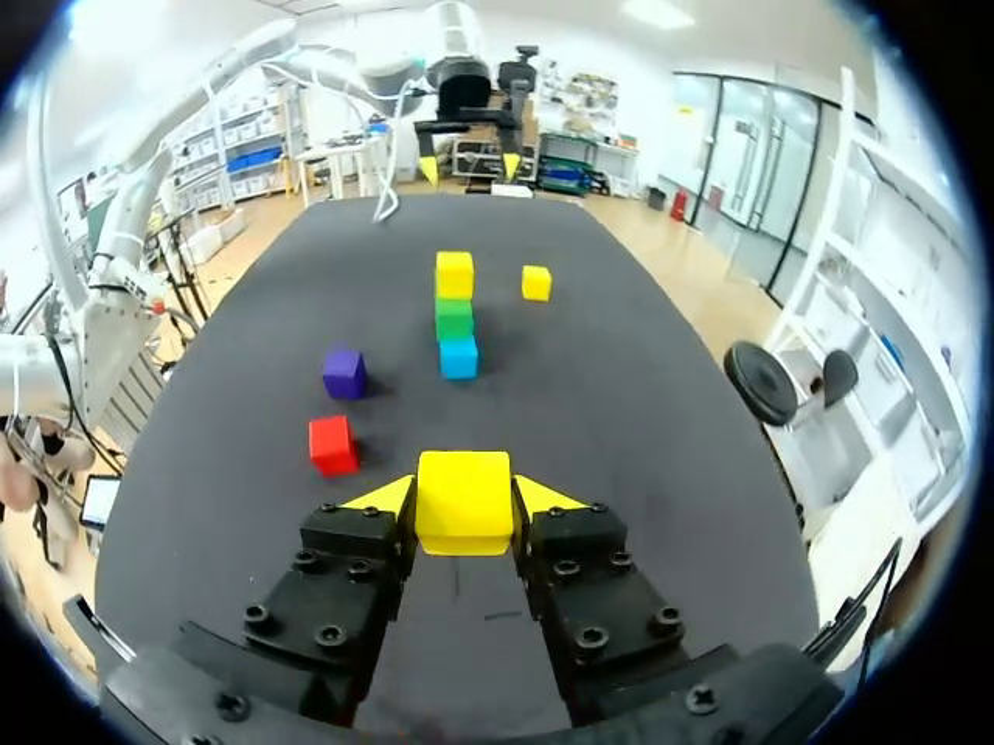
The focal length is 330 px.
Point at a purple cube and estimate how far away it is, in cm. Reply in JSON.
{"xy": [345, 373], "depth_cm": 25.3}
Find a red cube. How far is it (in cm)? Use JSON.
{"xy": [333, 444], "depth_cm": 20.5}
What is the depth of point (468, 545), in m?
0.09
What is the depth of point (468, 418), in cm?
26.6
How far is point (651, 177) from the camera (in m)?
3.96
